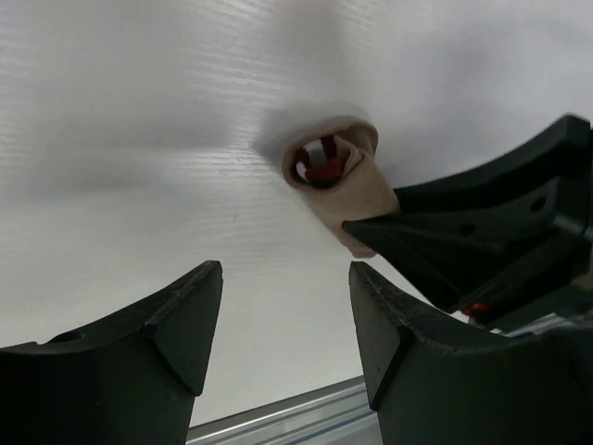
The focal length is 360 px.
- distance from camera to the sock near (334, 177): 182 mm
- 3D dist the spot at (407, 169) to the sock near (334, 177): 93 mm
- depth reading for the spot at (157, 217): 187 mm
- sensor-to-spot at (365, 328) distance: 116 mm
- depth of the spot at (407, 169): 253 mm
- nearer of the spot at (188, 75) and the spot at (363, 110): the spot at (188, 75)
